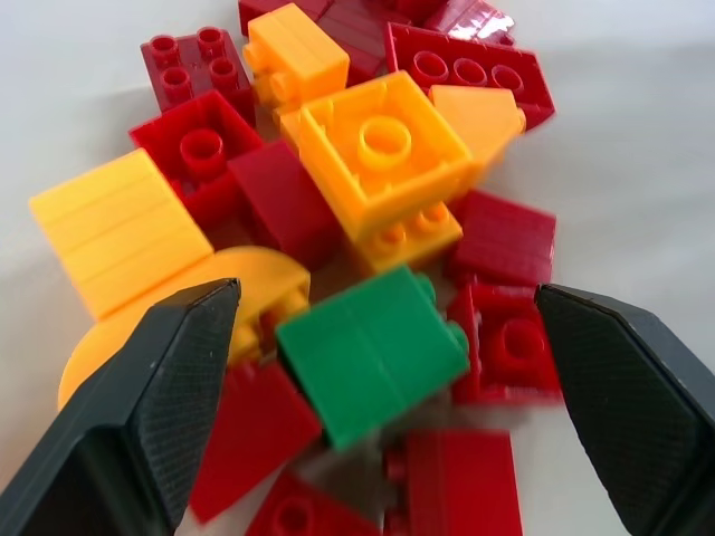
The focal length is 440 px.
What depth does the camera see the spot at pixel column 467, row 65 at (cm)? 15.4 centimeters
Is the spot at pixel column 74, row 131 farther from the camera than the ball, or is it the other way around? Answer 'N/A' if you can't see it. N/A
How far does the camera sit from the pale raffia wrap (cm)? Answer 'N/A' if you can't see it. N/A
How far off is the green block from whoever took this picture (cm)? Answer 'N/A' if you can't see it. 10.6 centimeters
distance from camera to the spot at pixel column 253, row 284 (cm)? 11.1 centimeters
